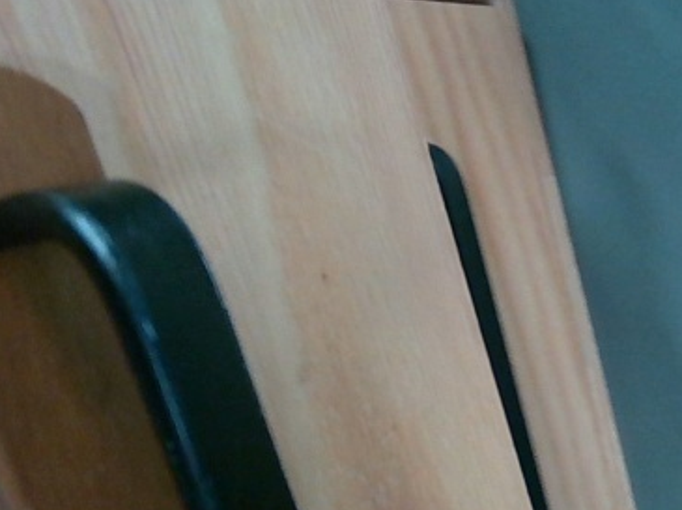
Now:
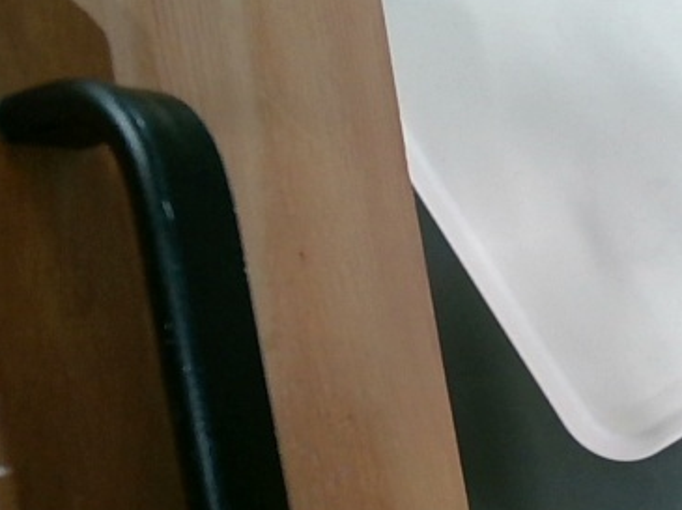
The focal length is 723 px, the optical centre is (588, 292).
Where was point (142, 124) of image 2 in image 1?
moved
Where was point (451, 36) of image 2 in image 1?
out of view
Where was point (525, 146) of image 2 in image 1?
out of view
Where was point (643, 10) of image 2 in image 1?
out of view
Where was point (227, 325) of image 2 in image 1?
on the gripper
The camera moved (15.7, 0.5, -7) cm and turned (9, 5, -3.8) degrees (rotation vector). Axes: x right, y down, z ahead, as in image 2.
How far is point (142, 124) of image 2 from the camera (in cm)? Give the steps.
Same point in image 1: it moved, so can't triangulate
Estimated depth ≈ 10.3 cm
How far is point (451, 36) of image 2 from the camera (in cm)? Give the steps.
Same point in image 1: out of view, so can't triangulate
Estimated depth ≈ 37.9 cm
